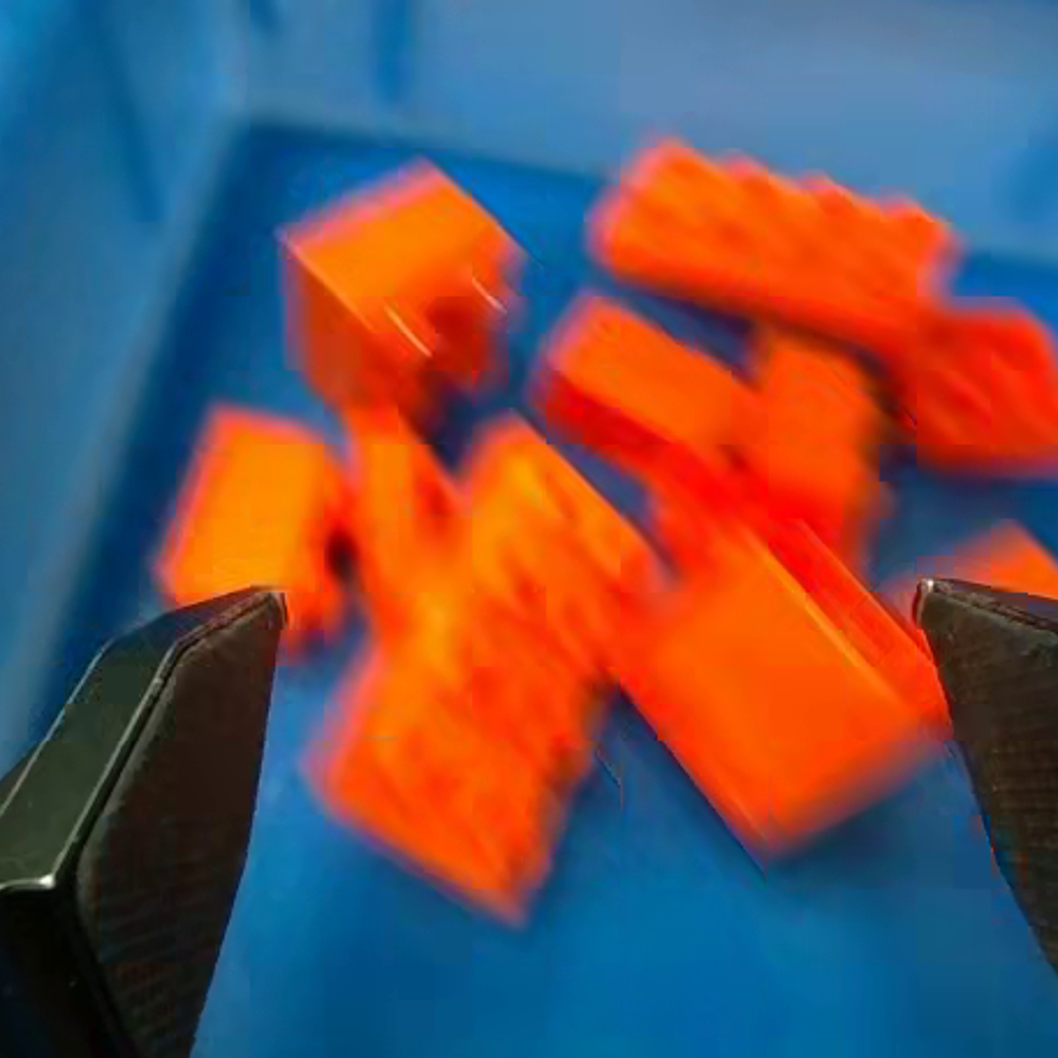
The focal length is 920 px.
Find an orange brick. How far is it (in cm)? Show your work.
Location: (258, 515)
Edge pixels: (182, 499), (329, 548)
Apparent size = sqrt((329 - 182)**2 + (548 - 499)**2) = 155 px
Physical size ~ 2.4 cm
Depth = focal length * physical size / apparent size = 920 * 2.4 / 155 = 14.2 cm
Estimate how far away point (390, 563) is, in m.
0.14
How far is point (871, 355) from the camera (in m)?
0.18
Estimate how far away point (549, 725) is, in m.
0.13
